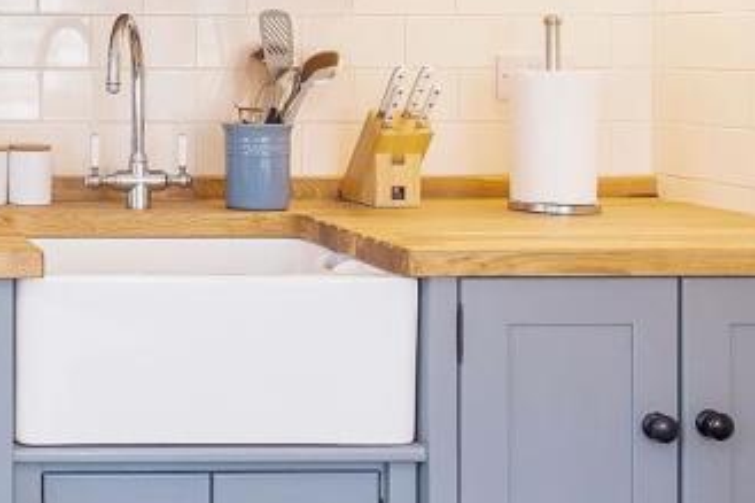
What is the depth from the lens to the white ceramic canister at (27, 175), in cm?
326.0
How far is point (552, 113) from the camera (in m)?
3.158
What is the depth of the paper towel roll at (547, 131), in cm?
311.3
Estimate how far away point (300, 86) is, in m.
3.244
